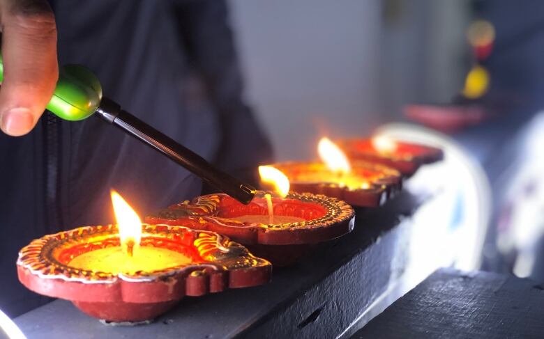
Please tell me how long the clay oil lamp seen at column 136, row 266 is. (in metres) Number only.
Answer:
0.101
